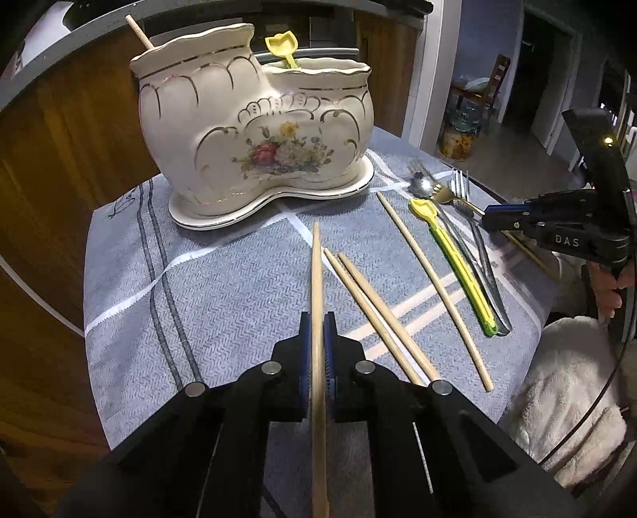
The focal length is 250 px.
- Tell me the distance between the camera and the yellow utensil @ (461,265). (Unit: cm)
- 17cm.
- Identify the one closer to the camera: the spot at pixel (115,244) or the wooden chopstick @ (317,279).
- The wooden chopstick @ (317,279).
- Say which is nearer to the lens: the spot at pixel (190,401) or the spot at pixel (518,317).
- The spot at pixel (190,401).
